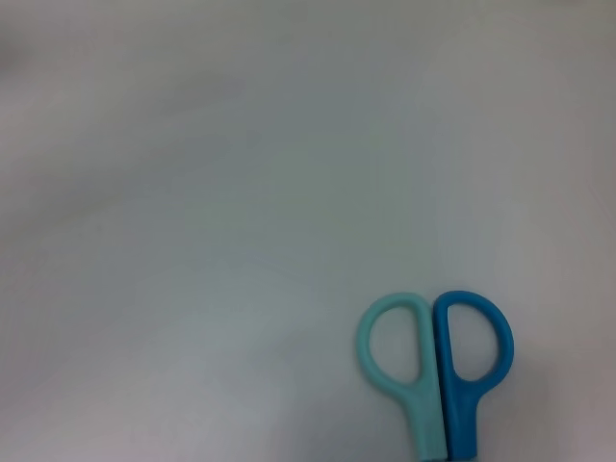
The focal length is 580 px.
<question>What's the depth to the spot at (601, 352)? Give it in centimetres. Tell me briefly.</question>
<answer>The spot at (601, 352) has a depth from the camera of 20.6 cm.</answer>
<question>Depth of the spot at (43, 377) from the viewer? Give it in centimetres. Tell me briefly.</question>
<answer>In camera coordinates, the spot at (43, 377) has a depth of 20.0 cm.</answer>
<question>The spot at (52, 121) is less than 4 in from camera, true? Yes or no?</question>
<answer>no</answer>
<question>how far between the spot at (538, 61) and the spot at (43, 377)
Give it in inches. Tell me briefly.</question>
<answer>The estimated distance from the spot at (43, 377) to the spot at (538, 61) is 8.9 in.</answer>
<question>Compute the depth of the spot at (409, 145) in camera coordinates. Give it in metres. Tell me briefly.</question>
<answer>The camera is separated from the spot at (409, 145) by 0.231 m.</answer>
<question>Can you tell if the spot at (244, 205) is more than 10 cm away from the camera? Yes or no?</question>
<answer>yes</answer>
